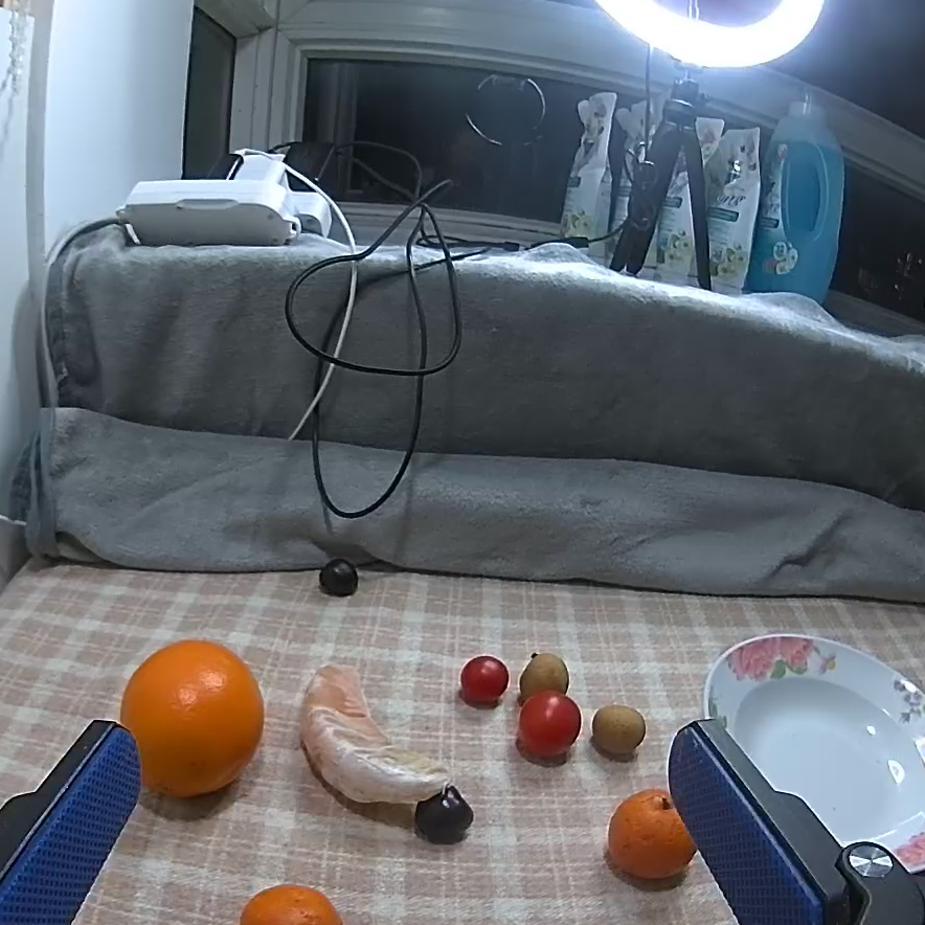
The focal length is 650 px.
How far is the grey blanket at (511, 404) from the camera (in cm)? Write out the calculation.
Actual span ≈ 21.5 cm
Endpoints: (504, 575), (518, 257)
Apparent span = √((518 - 504)² + (575 - 257)²) = 318 px
Depth = focal length × actual span / apparent span = 650 × 21.5 / 318 = 43.9 cm
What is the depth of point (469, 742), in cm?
31.0
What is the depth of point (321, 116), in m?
0.99
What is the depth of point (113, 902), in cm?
21.0
